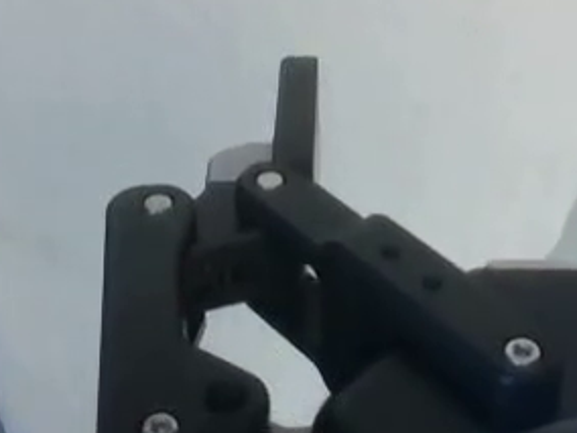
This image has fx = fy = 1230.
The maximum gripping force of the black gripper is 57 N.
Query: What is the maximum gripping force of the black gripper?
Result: 57 N
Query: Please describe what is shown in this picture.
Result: The picture shows a close view of a black mechanical gripper with jointed links and silver fasteners against a pale, plain background.
Query: Camera-to-pixel (545,118) range?
Result: 0.624 m.
Query: Does pixel (80,7) or pixel (49,427) sit farther from the camera?
Result: That's pixel (49,427).
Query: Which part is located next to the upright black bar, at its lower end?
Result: A black link with a silver fastener is next to the lower end of the upright bar.
Query: What's nearer the camera in this picture, pixel (315,15) or pixel (212,334)?
Result: Pixel (315,15) is in front.
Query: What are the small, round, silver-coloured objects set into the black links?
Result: Metal screws or pins
